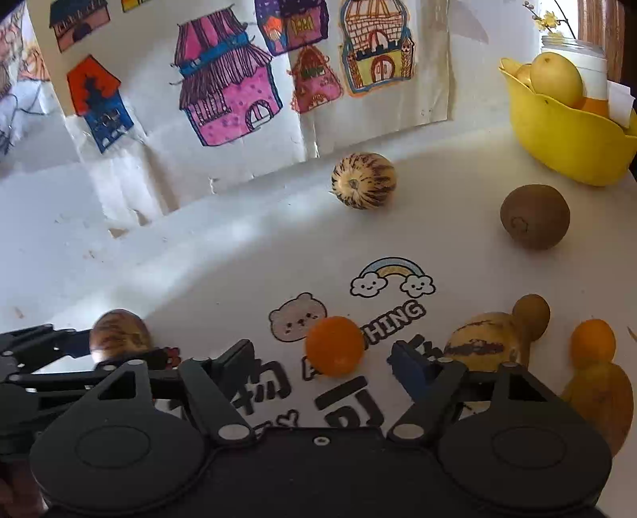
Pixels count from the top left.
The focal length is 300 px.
Input: How wide should I open the fingers to get around the striped melon @ (363, 179) (cm)?
Output: roughly 5 cm
Input: Would you mind estimating how wide the small orange @ (335, 342) is (cm)?
Output: roughly 3 cm
Input: I want to know how far the brown kiwi @ (536, 214) is from the striped melon @ (363, 179). [cm]
Output: roughly 14 cm
